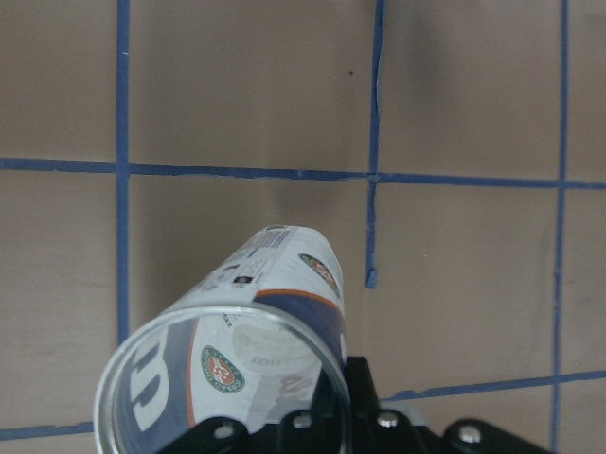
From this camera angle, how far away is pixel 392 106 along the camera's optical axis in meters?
0.461

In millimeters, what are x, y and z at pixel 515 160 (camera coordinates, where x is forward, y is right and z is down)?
(502, 239, -76)

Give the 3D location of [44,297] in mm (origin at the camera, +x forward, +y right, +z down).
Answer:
(389, -234, 64)

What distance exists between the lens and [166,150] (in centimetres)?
40.8

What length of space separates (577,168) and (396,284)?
0.880 feet

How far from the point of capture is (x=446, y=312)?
19.28 inches

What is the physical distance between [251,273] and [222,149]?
0.885 ft

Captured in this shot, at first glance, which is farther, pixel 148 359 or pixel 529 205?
pixel 529 205

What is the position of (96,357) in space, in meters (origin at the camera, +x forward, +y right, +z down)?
(0.403, -0.194, 0.121)

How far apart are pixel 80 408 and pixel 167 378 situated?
0.927ft

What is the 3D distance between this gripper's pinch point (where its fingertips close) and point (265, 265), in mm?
57

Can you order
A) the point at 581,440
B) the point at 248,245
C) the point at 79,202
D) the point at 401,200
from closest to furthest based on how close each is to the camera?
the point at 248,245 < the point at 79,202 < the point at 401,200 < the point at 581,440

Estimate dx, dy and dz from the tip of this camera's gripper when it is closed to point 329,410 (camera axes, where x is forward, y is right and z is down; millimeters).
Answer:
(-40, -6, -8)

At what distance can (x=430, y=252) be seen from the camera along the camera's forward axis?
0.481m

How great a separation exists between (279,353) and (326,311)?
0.067 meters

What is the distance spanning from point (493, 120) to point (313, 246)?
349mm

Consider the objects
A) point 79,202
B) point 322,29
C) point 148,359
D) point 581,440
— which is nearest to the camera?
point 148,359

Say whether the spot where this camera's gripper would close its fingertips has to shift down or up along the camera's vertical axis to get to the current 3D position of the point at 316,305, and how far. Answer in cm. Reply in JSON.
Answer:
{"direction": "up", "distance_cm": 2.9}

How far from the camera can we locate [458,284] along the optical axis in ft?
1.613

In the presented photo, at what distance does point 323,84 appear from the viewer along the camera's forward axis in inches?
17.38

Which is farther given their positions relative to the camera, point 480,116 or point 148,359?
point 480,116

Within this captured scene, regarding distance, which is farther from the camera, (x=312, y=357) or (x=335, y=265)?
(x=335, y=265)

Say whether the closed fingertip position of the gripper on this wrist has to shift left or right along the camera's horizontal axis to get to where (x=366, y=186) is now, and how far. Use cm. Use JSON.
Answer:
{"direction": "right", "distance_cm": 5.1}

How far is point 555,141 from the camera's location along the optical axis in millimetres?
514

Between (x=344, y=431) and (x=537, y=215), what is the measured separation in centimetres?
46.9

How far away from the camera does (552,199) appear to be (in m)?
0.517

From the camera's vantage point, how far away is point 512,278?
509 mm
